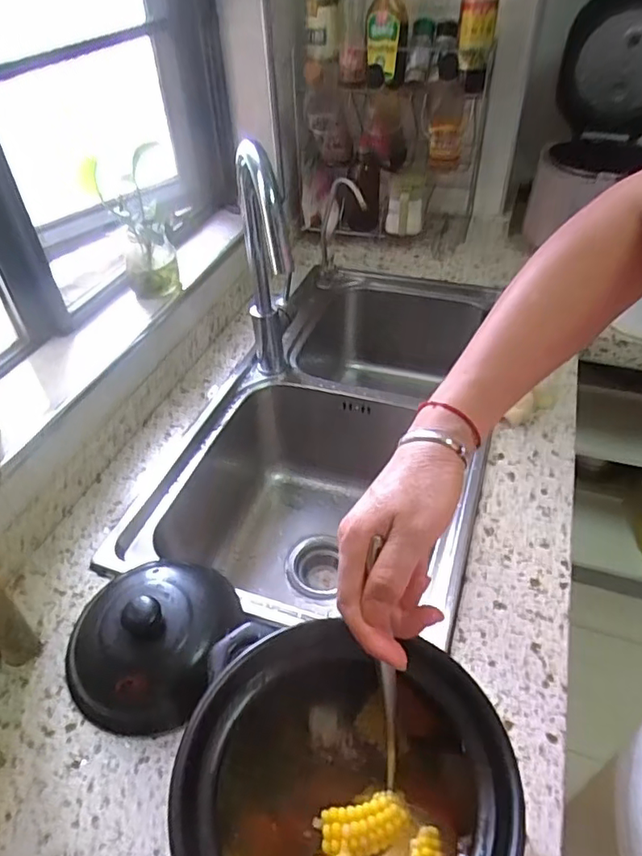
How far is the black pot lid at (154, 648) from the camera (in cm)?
54.4
